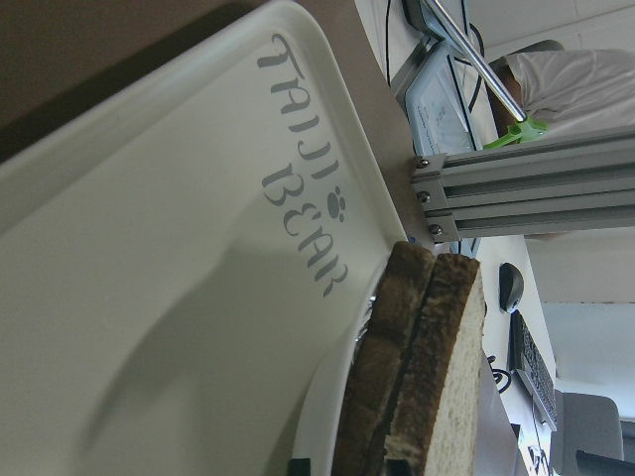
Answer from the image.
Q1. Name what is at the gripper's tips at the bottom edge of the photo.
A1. Slices of bread

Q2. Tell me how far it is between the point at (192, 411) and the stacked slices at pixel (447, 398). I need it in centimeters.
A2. 9.8cm

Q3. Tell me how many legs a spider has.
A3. A spider has eight legs.

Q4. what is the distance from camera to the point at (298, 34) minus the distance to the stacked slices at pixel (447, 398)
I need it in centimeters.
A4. 6.3cm

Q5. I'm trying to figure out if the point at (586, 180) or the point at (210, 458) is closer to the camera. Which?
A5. The point at (210, 458)

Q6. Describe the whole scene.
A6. A pale tray printed with the words "TAIJI BEAR" fills much of the view, with brown-crusted bread slices standing near its edge. Behind it are a metal frame and a white desk with a keyboard and mouse. Grey chairs and a pale floor are visible further back.

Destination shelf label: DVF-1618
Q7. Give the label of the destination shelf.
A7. DVF-1618

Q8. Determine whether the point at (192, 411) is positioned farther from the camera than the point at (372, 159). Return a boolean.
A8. False

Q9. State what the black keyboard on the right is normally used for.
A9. Typing on a computer

